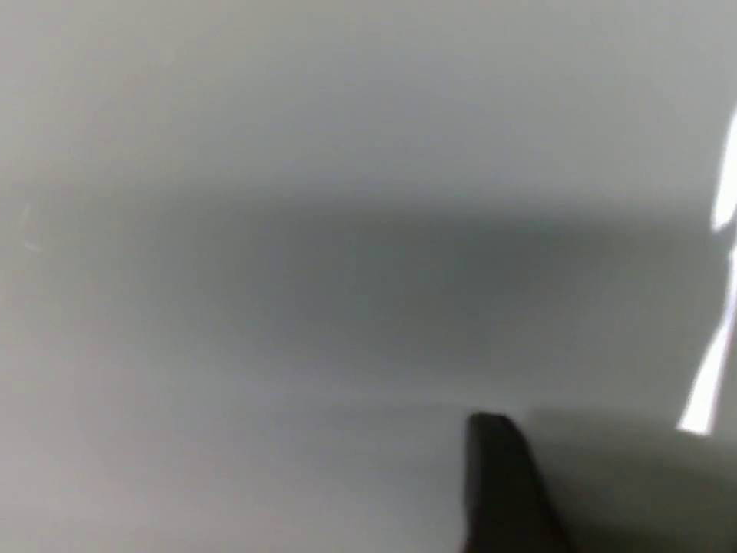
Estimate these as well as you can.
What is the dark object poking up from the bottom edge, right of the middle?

It looks like the tip of one of the gripper's fingers.

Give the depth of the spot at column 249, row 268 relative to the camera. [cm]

12.6 centimeters

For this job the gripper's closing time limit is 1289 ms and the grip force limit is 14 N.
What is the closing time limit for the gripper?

The gripper's closing time limit is 1289 ms.

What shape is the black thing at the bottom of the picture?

Narrow with a rounded tip

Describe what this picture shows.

A blurry close-up of a smooth grey surface with a darker band across it, bright white streaks at the right edge, and a black fingertip-like shape rising from the bottom.

